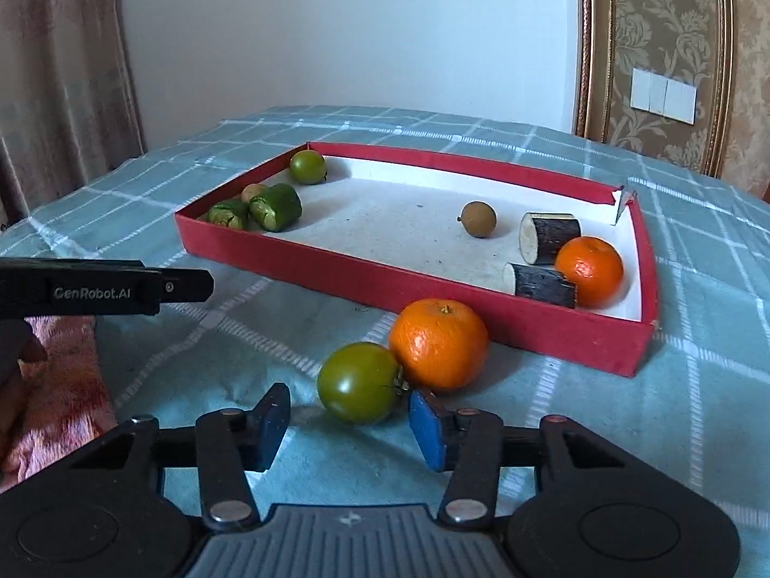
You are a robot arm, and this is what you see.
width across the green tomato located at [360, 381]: 3.3 centimetres.
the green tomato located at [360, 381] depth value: 15.1 centimetres.
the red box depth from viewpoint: 16.0 centimetres.
